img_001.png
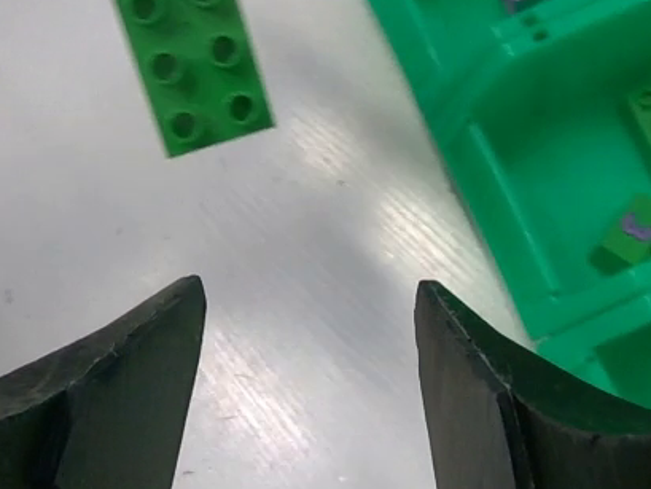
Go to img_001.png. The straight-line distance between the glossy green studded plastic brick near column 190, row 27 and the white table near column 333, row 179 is twenty centimetres.
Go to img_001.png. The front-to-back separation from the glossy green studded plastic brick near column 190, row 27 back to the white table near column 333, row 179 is twenty centimetres.
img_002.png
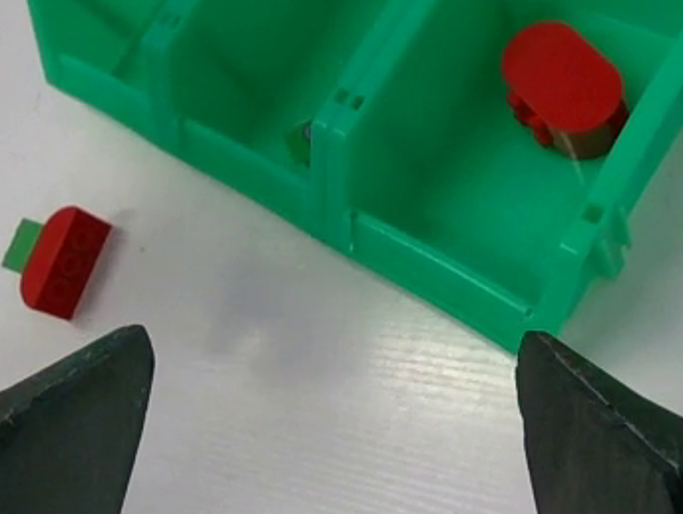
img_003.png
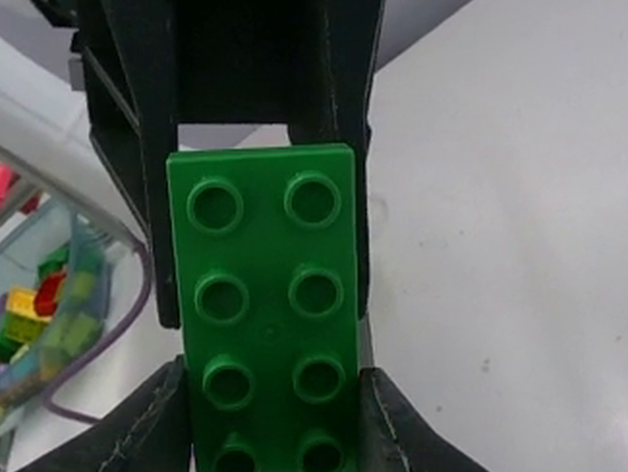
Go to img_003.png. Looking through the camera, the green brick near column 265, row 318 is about thirteen centimetres away.
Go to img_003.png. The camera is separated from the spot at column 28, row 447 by eighty-four centimetres.
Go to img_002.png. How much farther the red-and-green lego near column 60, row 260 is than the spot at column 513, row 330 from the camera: thirteen centimetres.
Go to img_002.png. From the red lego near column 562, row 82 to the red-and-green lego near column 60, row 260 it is twenty-nine centimetres.
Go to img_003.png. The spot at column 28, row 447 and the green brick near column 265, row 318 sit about eighty-one centimetres from each other.
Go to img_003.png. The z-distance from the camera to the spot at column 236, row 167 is thirteen centimetres.
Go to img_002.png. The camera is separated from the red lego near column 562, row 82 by thirty-four centimetres.
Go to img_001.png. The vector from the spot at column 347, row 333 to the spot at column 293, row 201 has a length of eight centimetres.
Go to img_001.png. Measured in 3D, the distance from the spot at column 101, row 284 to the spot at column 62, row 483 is thirty-two centimetres.
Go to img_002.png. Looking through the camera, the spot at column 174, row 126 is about forty-one centimetres away.
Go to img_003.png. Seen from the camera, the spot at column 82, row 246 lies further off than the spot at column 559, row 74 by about thirty-two centimetres.
